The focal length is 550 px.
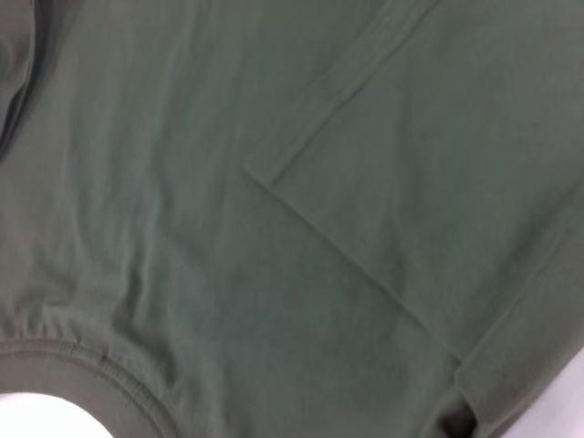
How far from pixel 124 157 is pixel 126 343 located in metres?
0.100

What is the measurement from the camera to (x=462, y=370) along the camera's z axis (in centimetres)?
20.1

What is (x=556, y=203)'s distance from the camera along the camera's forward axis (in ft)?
0.655

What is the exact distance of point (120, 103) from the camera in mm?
313

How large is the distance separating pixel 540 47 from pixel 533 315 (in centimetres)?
10.3

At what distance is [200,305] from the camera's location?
0.836 feet

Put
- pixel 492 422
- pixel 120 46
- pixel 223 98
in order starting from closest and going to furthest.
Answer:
pixel 492 422, pixel 223 98, pixel 120 46

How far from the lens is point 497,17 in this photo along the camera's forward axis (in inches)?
8.92

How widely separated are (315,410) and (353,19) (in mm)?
173

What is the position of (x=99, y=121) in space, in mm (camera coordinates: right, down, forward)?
(-113, -56, 317)

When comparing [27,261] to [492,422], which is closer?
[492,422]

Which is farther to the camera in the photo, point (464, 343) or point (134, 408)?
point (134, 408)

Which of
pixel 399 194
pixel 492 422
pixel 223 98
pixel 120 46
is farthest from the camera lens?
pixel 120 46

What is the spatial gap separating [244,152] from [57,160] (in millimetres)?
127

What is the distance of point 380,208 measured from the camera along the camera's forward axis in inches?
8.97

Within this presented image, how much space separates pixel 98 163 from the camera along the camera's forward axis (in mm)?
308

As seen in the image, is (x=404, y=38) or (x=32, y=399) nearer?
(x=404, y=38)

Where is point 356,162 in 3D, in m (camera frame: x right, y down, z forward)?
(0.025, -0.025, 0.238)

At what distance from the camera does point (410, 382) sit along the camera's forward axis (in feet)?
0.680

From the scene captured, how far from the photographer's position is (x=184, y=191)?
276 mm

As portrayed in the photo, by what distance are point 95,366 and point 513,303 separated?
195mm

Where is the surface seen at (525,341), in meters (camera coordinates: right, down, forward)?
(0.079, 0.042, 0.194)

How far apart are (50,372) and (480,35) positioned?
0.260 meters
